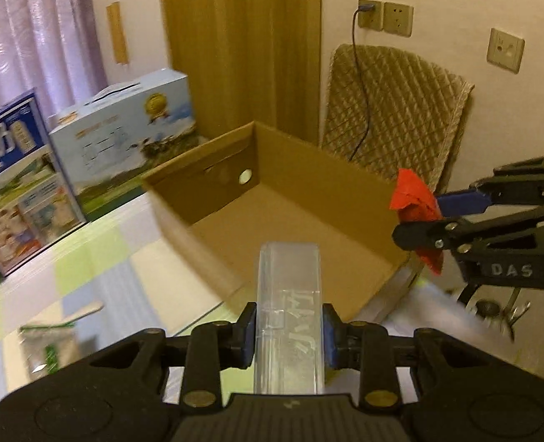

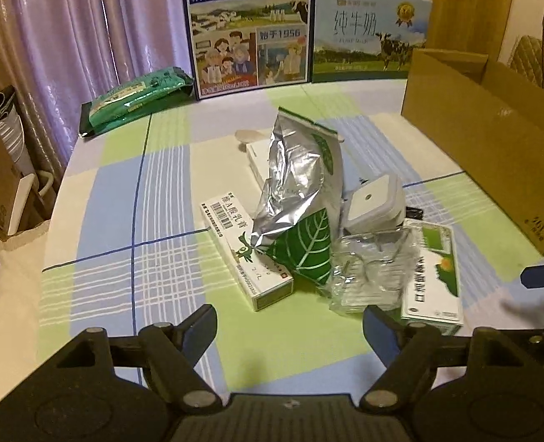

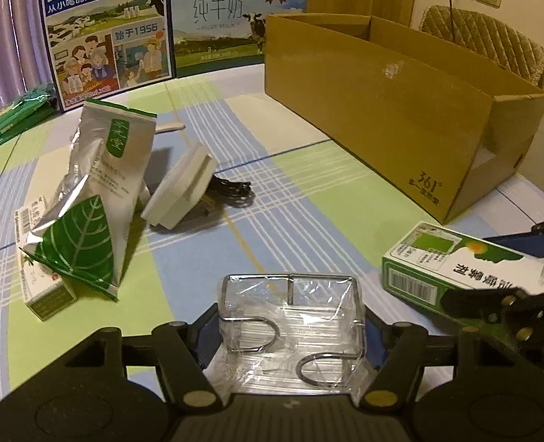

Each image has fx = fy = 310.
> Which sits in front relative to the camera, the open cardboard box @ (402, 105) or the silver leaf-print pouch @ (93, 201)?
The silver leaf-print pouch
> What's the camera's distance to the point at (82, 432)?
0.042 m
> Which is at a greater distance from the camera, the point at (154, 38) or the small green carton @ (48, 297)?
The point at (154, 38)
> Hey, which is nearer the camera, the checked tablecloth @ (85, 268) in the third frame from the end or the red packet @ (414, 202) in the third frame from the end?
The red packet
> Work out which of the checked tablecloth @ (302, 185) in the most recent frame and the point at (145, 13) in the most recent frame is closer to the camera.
The checked tablecloth @ (302, 185) in the most recent frame
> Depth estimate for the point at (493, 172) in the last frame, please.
0.253 m
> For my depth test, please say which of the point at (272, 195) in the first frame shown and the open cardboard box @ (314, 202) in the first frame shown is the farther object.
The point at (272, 195) in the first frame shown
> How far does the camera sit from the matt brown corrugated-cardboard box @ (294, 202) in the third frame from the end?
0.529 m
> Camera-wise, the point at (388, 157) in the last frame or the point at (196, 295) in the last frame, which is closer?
The point at (196, 295) in the last frame
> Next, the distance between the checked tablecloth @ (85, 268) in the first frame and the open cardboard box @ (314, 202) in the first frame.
0.396 m
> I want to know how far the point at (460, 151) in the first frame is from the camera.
0.693 m
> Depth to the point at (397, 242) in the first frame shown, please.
0.184 m
